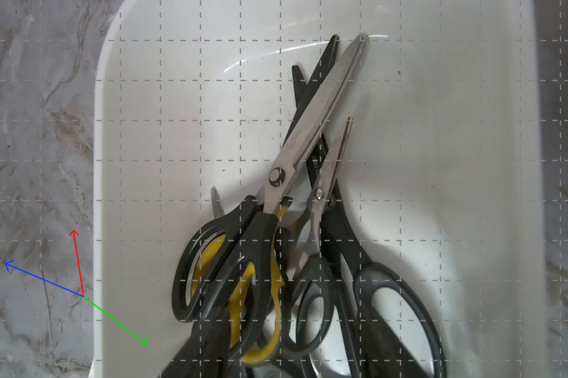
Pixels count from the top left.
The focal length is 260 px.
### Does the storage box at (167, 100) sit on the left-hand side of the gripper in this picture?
Yes.

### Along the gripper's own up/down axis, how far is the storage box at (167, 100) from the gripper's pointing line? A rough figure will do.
According to the wrist camera, the storage box at (167, 100) sits relative to the claw's center line at 5 centimeters up.

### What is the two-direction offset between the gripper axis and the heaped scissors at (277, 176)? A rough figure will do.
The horizontal and vertical correction to target the heaped scissors at (277, 176) is 1 centimeter to the left and 3 centimeters up.

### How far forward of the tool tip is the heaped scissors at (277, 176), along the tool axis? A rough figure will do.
The forward distance from the fingertips along the approach axis to the heaped scissors at (277, 176) is 5 centimeters.

